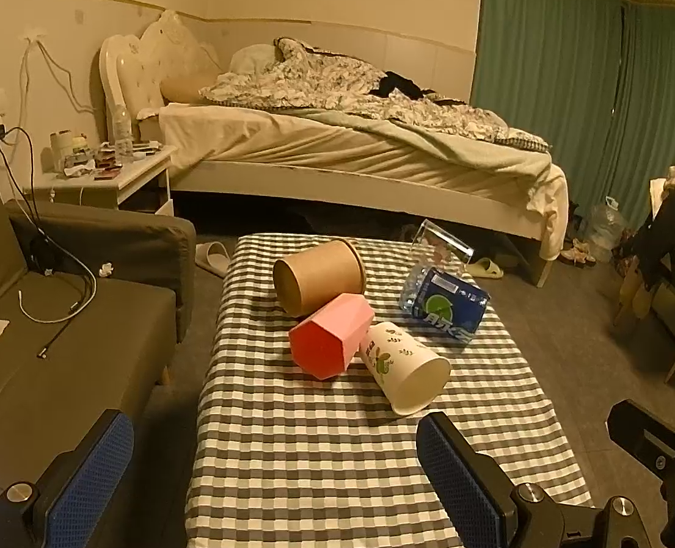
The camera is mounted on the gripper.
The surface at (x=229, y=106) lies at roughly 145.5 centimetres from the camera.
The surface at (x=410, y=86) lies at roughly 200.5 centimetres from the camera.
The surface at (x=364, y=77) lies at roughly 182.5 centimetres from the camera.
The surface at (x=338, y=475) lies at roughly 28.8 centimetres from the camera.
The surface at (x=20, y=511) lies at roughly 4.6 centimetres from the camera.
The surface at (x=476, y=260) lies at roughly 179.8 centimetres from the camera.
